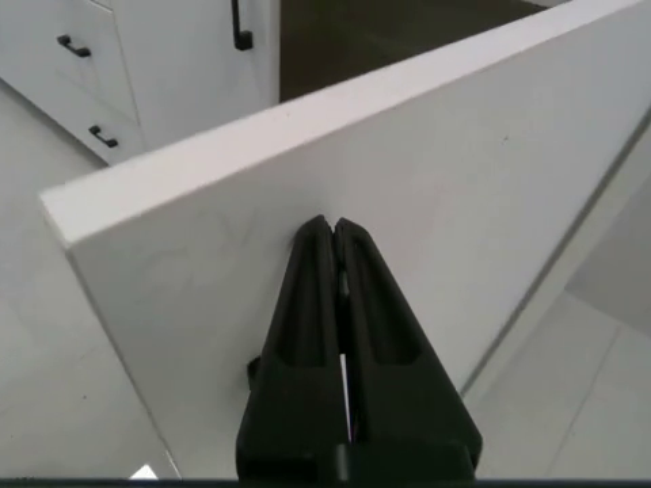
The 3D distance between the surface at (178, 103) and the surface at (14, 462) comes to 633 mm.
Comparing the surface at (575, 359) and the surface at (551, 456), the smaller distance from the camera belongs to the surface at (551, 456).
The surface at (231, 297) and the surface at (594, 403) differ in depth, and the closer of them is the surface at (231, 297).
The distance between the camera and the surface at (524, 468) comes out to 726 mm.
The depth of the surface at (178, 103) is 764 mm.
Along the camera's viewing axis, the surface at (14, 462) is 647 mm out.
